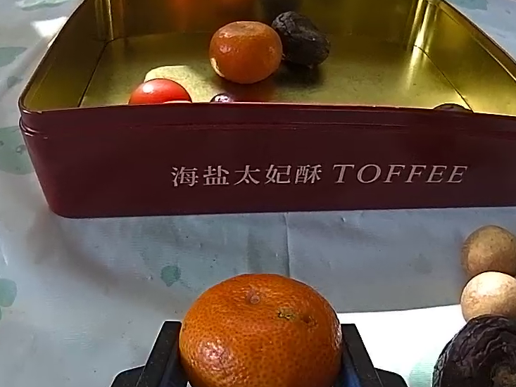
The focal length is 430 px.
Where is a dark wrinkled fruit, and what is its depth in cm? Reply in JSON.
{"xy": [488, 381], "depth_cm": 10.8}
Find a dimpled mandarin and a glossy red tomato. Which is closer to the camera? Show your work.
Dimpled mandarin: pixel (261, 340), depth: about 9.5 cm
Glossy red tomato: pixel (159, 89), depth: about 18.8 cm
Depths: 9.5 < 18.8
Answer: dimpled mandarin
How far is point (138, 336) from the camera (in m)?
0.136
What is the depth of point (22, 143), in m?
0.199
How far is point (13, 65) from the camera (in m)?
0.259
